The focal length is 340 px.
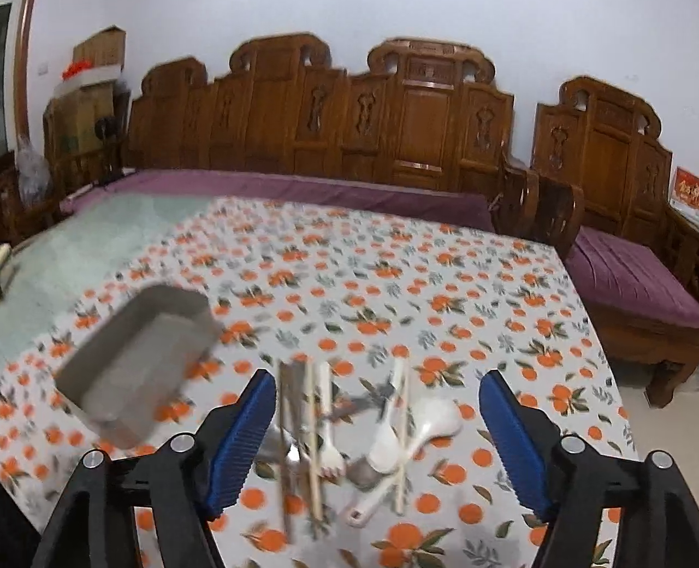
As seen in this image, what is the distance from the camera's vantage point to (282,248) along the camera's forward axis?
60.3cm

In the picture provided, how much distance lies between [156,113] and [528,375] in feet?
6.888

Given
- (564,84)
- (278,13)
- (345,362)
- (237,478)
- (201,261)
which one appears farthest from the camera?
(278,13)

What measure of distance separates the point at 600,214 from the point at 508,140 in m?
0.504

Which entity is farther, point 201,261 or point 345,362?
point 201,261

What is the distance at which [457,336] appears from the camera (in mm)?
419

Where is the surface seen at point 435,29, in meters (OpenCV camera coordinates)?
(0.326, -1.051, 1.060)

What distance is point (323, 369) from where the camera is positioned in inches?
14.28

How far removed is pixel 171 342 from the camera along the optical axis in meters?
0.384

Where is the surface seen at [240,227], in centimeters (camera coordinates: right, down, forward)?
(-23.1, -11.9, 67.9)

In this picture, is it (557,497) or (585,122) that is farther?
(585,122)

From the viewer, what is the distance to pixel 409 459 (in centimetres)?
27.4

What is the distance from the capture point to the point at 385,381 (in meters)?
0.356

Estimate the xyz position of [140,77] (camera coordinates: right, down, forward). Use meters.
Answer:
(-1.347, -1.293, 1.516)

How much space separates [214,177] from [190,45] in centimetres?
87.1

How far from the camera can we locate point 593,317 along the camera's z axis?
0.732 meters

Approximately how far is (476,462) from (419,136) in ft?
4.071

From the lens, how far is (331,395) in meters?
0.335

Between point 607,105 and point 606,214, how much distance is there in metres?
0.481

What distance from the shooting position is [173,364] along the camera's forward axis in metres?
0.317

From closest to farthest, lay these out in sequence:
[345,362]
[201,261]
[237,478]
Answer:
[237,478]
[345,362]
[201,261]

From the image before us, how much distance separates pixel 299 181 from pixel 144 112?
122.5 centimetres

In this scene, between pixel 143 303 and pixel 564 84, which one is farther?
pixel 564 84
